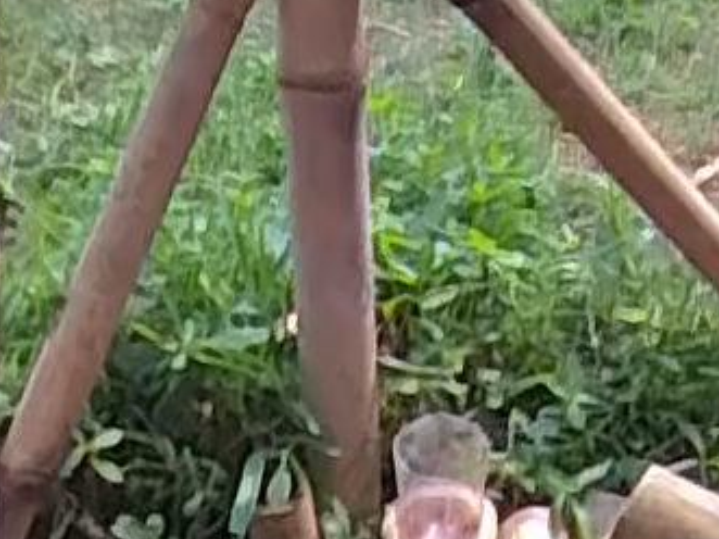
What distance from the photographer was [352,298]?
0.98m

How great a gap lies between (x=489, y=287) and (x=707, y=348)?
187mm

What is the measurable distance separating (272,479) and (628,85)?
0.76m

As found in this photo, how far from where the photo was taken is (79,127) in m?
1.39

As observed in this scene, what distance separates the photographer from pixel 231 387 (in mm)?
1051

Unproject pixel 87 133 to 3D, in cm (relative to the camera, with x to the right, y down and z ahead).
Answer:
(-25.6, -12.9, 137.2)

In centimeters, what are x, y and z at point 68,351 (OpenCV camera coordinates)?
(-18.0, 5.1, 89.8)

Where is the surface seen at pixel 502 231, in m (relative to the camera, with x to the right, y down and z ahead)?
(0.123, -0.033, 1.177)

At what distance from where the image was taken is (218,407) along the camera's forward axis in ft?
3.64

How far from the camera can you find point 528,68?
914mm

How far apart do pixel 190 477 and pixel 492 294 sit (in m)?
0.29

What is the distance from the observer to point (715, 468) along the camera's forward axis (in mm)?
1011

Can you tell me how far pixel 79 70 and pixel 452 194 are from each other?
533 mm

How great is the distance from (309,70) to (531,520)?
1.156 ft

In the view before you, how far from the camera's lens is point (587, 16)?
1.74 metres

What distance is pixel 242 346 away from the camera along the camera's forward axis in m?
1.03

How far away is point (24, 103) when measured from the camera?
1.47m
